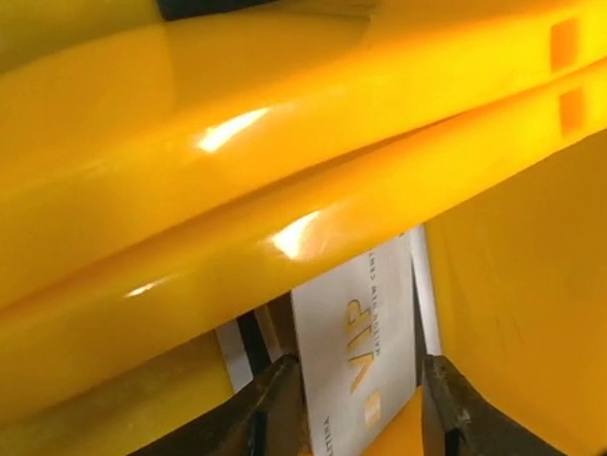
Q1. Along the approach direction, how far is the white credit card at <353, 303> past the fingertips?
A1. Roughly 13 millimetres

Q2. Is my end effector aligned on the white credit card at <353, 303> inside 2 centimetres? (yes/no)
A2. Yes

